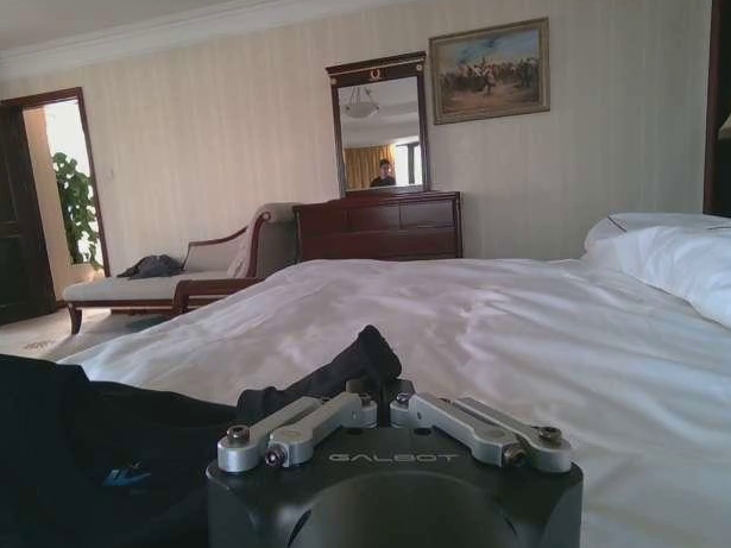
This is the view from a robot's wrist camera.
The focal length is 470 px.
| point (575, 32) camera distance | 316 cm |
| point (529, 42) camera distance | 322 cm |
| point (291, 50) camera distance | 363 cm |
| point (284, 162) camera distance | 378 cm |
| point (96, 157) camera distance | 419 cm |
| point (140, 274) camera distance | 379 cm |
